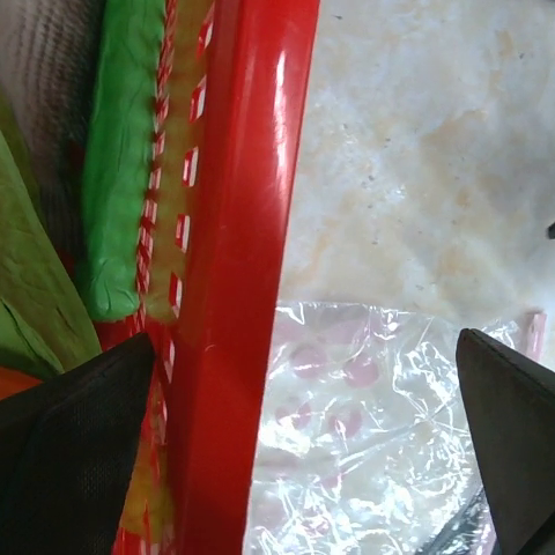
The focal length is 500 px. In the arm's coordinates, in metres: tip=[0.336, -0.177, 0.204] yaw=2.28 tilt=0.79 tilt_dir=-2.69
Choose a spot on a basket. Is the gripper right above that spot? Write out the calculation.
Basket: pixel (237, 43)
Spot straight below the gripper: (239, 276)
Error right in the image: about -0.025 m
Error up in the image: about 0.069 m
Image right, in the arm's axes = (cos(yaw), sin(yaw)) = (cos(2.28), sin(2.28)) = (-0.651, 0.759)
Image up, in the arm's axes = (-sin(yaw), cos(yaw)) = (-0.759, -0.651)
Move = error right * image right + error up * image up = -0.025 * (-0.651, 0.759) + 0.069 * (-0.759, -0.651) = (-0.036, -0.064) m
Goal = tip + move = (0.336, -0.177) + (-0.036, -0.064) = (0.300, -0.241) m
Distance to move = sqrt((-0.036)^2 + (-0.064)^2) = 0.073 m
Lined up (within 0.02 m)? 0.073 >= 0.02, so no
